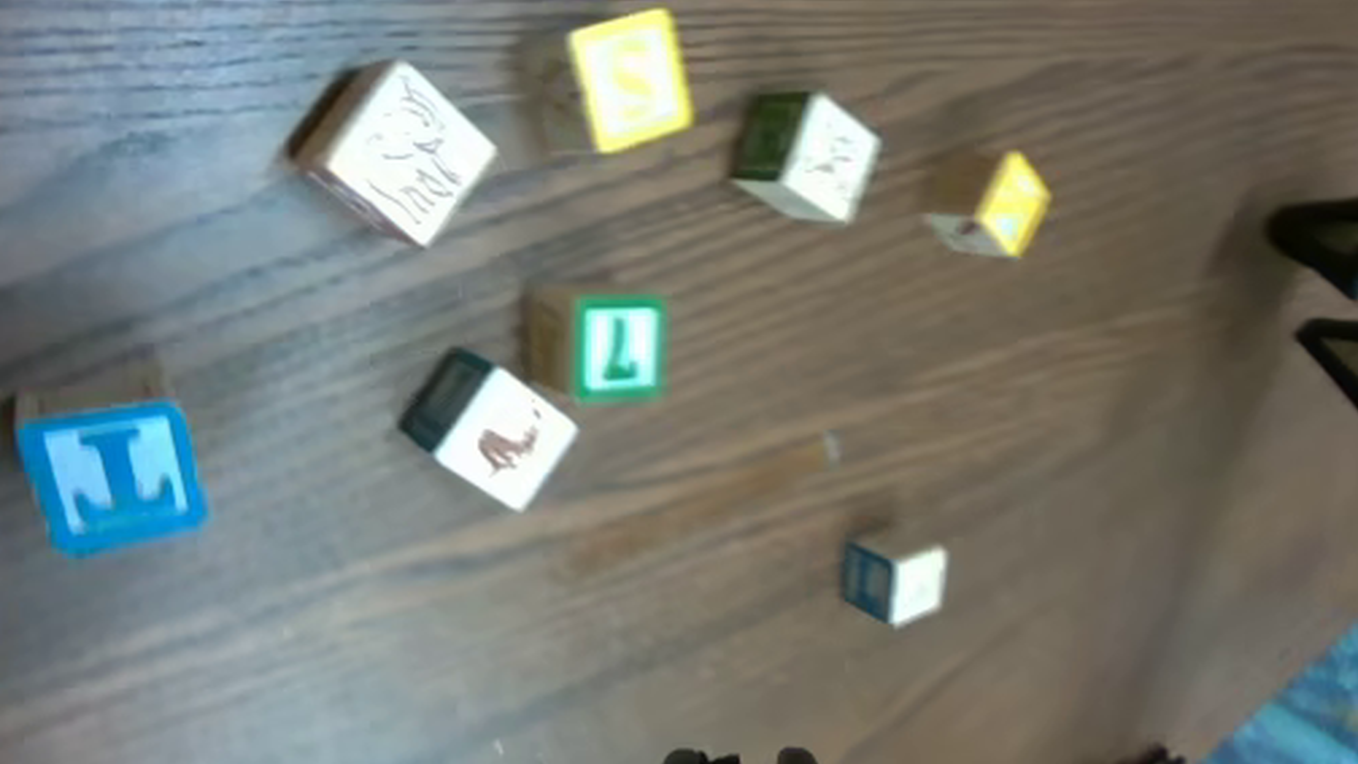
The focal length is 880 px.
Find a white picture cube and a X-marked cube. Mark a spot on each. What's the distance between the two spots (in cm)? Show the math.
White picture cube: pixel (808, 147), depth ≈ 27.3 cm
X-marked cube: pixel (395, 149), depth ≈ 20.2 cm
Difference across the image ≈ 10.6 cm
Depth difference = 27.3 − 20.2 = 7.1 cm
Distance = √(difference across the image² + depth difference²) = √(10.6² + 7.1²) = 12.8 cm
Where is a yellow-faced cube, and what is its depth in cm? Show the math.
Position in the image: (989, 198)
Edges: (927, 203), (1048, 203)
Apparent size = 1048 − 927 = 121 px
Real size ≈ 4.7 cm
Depth = focal length × real size / apparent size = 880 × 4.7 / 121 = 34.2 cm
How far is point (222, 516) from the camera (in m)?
0.231
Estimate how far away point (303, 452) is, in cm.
23.8
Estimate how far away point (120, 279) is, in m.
0.202
